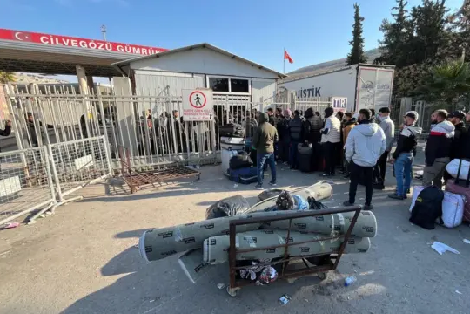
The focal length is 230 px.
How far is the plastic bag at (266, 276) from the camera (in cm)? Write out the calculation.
Edges: (257, 277), (277, 277)
Real size ≈ 19.2 cm
Size in pixels = 277 − 257 = 20 px
Depth = focal length × real size / size in pixels = 230 × 19.2 / 20 = 220.8 cm
